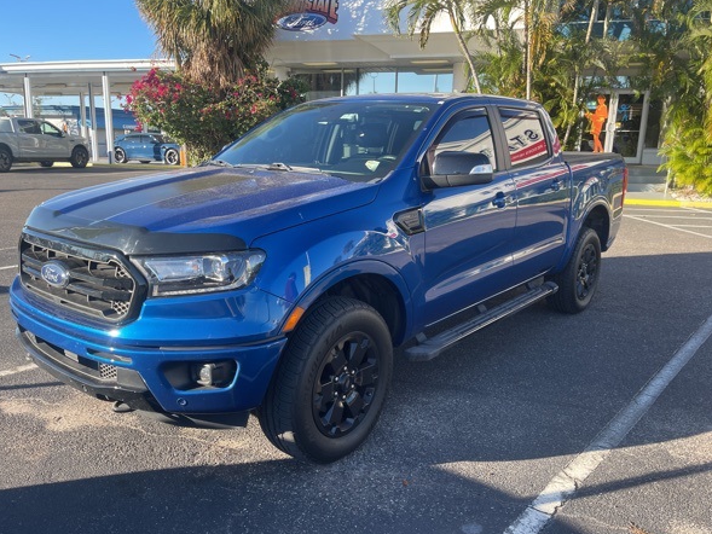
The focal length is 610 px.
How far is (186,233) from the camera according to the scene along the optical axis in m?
2.63

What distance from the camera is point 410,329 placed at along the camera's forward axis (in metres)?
3.54

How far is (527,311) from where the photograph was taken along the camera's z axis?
592 centimetres

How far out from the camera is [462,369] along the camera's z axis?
4.43 metres

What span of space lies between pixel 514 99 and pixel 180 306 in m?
3.51

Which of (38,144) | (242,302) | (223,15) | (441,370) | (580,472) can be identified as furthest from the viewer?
(38,144)

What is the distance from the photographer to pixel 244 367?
263 cm

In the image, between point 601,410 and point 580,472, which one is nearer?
point 580,472

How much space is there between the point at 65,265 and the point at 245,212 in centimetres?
90

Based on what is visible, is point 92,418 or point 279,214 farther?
point 92,418

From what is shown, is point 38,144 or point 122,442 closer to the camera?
point 122,442

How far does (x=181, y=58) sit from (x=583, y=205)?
1234 cm

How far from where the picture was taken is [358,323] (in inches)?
120

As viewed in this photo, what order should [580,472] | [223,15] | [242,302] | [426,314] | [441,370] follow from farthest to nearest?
[223,15], [441,370], [426,314], [580,472], [242,302]

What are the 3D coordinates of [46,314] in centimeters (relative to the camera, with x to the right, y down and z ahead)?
(-149, 23, 294)

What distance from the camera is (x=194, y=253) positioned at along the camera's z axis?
8.50ft

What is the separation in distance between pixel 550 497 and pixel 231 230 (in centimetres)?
193

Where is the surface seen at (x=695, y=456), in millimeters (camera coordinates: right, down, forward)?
(1830, 1020, 3276)

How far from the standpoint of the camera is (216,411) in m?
2.69

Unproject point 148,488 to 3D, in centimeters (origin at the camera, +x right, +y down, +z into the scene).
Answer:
(-99, 105, 290)

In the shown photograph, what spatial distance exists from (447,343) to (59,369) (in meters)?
2.13

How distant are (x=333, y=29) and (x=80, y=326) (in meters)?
17.6

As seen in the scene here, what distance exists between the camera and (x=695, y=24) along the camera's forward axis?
47.6ft
